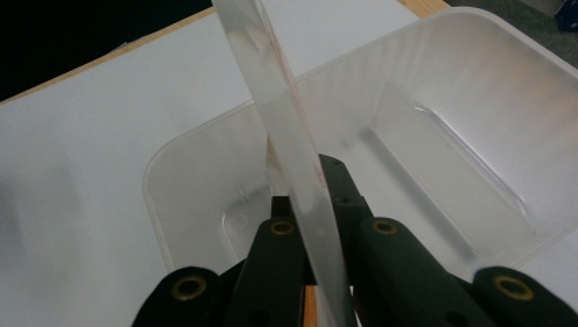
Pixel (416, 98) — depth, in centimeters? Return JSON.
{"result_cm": 25.2}
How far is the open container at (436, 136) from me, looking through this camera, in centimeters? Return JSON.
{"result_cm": 18.6}
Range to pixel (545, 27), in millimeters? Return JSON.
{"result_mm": 1118}
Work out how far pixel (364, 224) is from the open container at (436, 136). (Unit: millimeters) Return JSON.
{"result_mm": 138}
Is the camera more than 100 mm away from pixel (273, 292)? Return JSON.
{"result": false}
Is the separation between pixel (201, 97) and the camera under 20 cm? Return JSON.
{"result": false}
